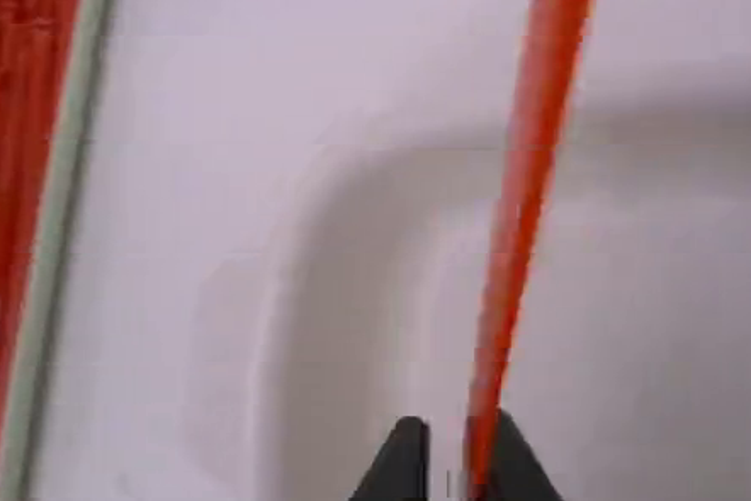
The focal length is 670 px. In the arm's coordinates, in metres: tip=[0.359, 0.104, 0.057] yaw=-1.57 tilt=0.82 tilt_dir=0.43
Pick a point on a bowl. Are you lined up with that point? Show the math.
Bowl: at (330, 354)
Going straight down, the gripper lands at: (597, 422)
Gap right in the image ≈ -0.069 m
Gap up in the image ≈ 0.019 m
Image right, in the arm's axes = (cos(yaw), sin(yaw)) = (cos(-1.57), sin(-1.57)) = (0.001, -1.000)
Image up, in the arm's axes = (-sin(yaw), cos(yaw)) = (1.000, 0.001)
Move = gap right × image right + gap up × image up = -0.069 × (0.001, -1.000) + 0.019 × (1.000, 0.001) = (0.019, 0.069) m
Goal = tip + move = (0.359, 0.104) + (0.019, 0.069) = (0.378, 0.173) m
Length of the move = √(0.019² + 0.069²) = 0.072 m
Lined up (within 0.02 m)? 0.072 ≥ 0.02, so no
